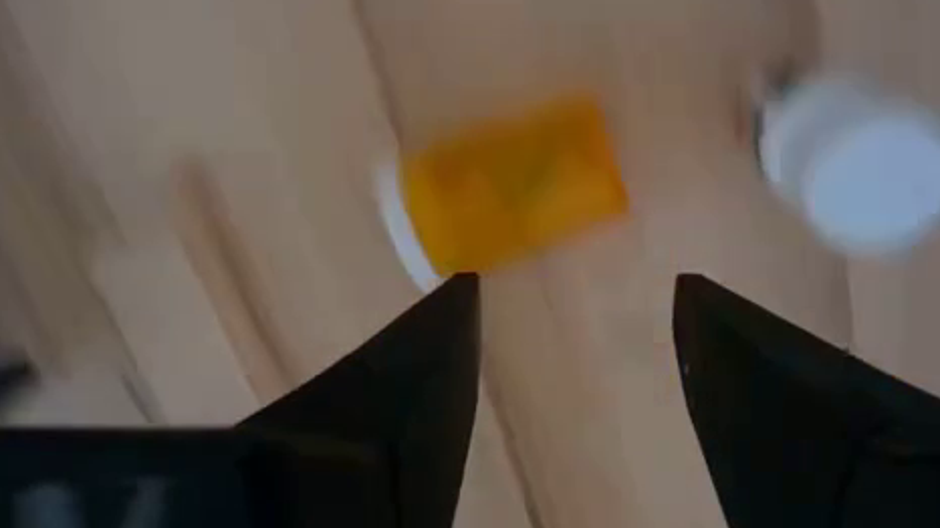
In this image, is the white bottle @ (862,170) less than 180 mm from the tips of the fingers?
yes
In this image, is the orange medicine bottle @ (515,186) less than 70 mm from the tips of the fingers?
no
